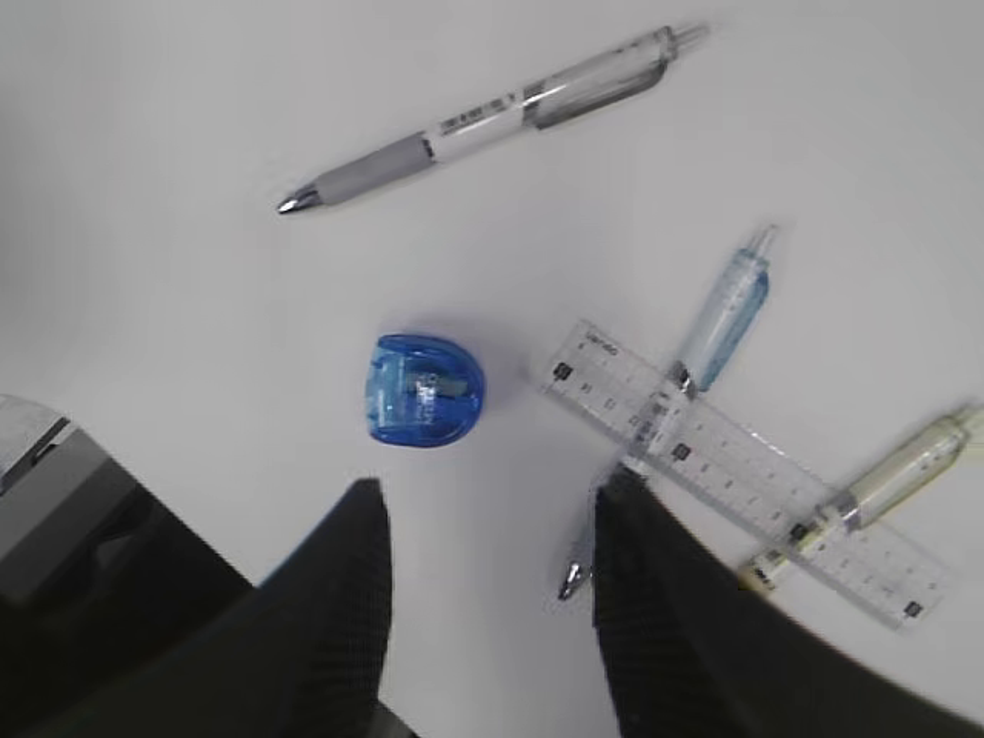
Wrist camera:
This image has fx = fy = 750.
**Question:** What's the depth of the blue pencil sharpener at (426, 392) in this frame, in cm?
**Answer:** 25.2 centimetres

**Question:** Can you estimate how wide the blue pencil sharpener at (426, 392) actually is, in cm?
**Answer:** 4.0 centimetres

